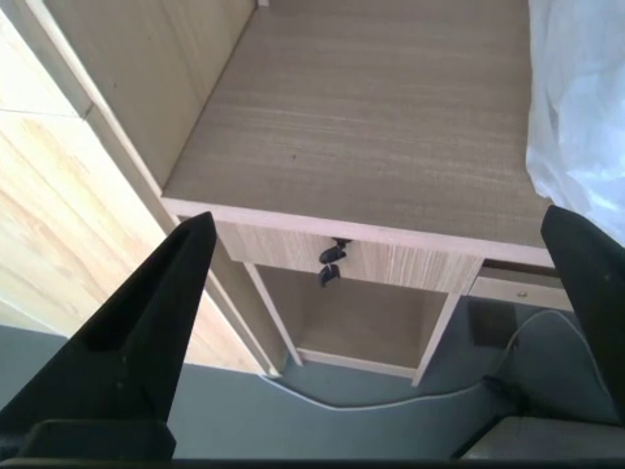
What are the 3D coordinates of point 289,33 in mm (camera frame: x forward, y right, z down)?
(554, -29, -261)

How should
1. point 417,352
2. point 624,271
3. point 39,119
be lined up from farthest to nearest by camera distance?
point 417,352
point 39,119
point 624,271

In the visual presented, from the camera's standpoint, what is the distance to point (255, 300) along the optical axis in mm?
751

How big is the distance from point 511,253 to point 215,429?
0.87 m

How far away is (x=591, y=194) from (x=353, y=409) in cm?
81.6

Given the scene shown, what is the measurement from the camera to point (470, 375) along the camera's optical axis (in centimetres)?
99.0

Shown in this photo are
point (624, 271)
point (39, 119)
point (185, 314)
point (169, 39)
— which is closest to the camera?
point (624, 271)

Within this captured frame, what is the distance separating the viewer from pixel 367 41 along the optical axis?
535 mm

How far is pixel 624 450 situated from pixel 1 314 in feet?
4.54

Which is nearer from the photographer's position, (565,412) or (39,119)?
(39,119)

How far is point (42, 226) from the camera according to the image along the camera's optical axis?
499 millimetres

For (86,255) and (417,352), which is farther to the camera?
(417,352)

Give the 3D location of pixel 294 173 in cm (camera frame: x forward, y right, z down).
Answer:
(42.8, -1.7, -6.0)

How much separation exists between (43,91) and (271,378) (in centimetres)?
86.3

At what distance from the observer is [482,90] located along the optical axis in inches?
18.62

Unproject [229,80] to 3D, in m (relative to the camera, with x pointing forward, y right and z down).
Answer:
(0.512, -0.097, -0.184)

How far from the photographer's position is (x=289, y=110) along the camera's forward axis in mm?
478

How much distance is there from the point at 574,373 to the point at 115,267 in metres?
1.02

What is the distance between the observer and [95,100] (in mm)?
335

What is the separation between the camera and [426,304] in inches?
35.14

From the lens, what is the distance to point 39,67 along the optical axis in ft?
0.95

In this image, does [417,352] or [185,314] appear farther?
[417,352]

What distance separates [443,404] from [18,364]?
108.5 centimetres
